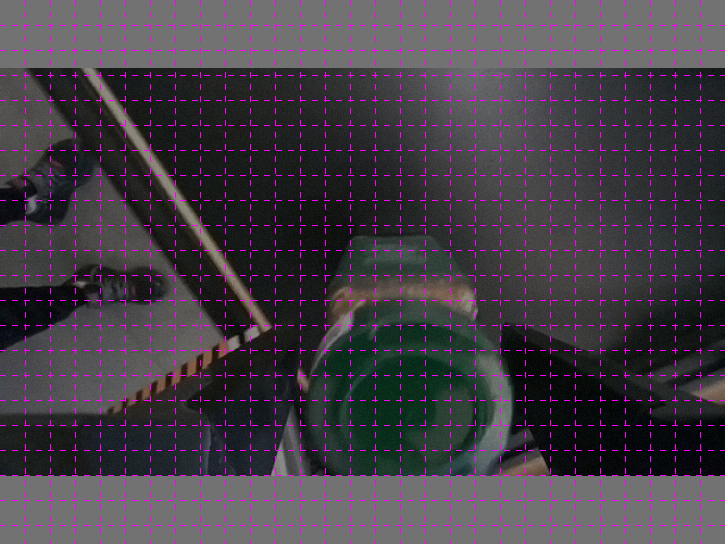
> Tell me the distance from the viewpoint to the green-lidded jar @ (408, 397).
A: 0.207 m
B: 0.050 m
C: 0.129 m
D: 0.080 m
D
